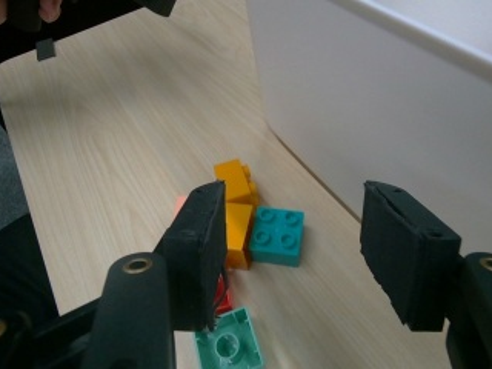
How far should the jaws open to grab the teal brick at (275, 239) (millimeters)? approximately 31 mm
